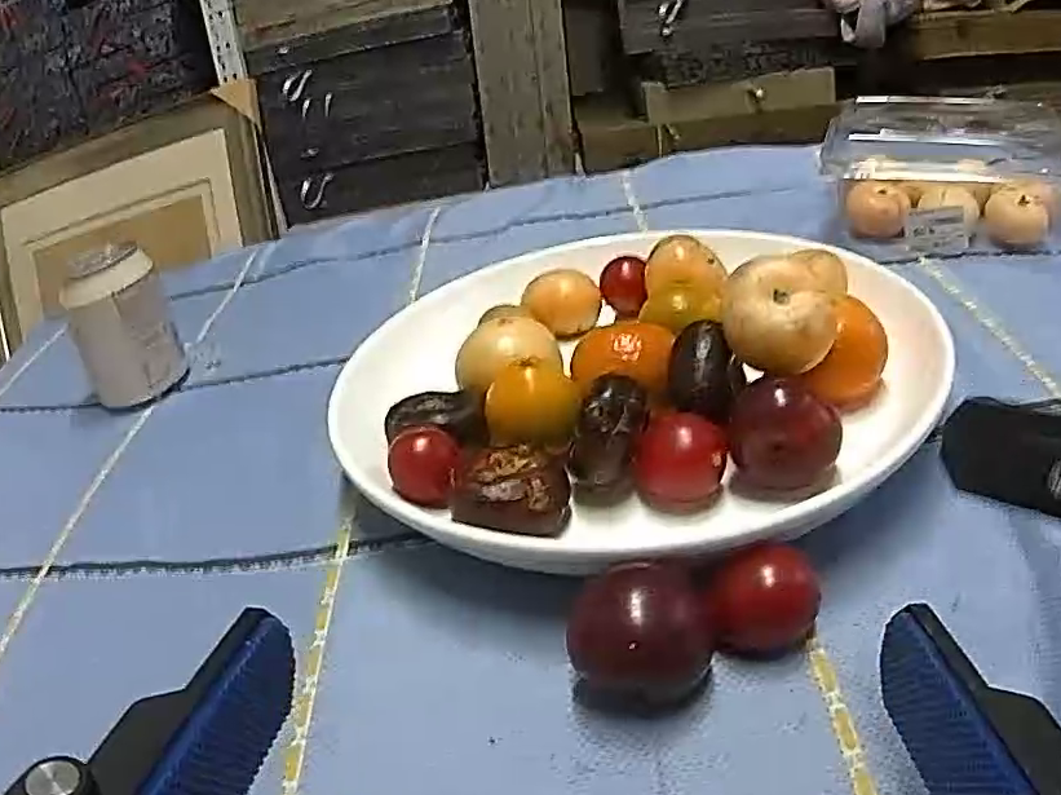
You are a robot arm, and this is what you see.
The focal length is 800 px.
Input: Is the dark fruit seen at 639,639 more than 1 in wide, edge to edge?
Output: Yes
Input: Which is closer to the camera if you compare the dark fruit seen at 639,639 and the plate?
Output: The dark fruit
